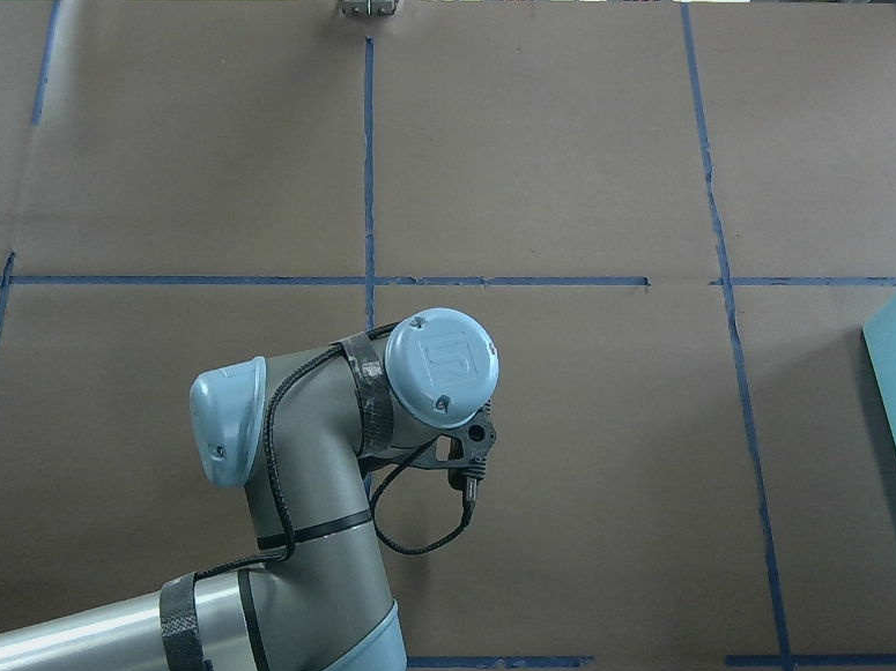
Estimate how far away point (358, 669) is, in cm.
47.9
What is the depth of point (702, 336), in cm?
88.0
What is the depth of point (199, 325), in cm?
88.2
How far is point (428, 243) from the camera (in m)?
0.92
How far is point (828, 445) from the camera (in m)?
0.83
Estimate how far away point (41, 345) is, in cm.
86.4
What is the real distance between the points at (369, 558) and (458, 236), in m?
0.51
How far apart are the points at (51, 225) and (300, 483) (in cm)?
59.7
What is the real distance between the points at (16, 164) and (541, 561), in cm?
74.0
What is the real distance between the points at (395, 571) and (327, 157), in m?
0.49
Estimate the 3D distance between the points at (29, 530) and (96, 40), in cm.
60.9
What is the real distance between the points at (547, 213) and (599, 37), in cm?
27.2
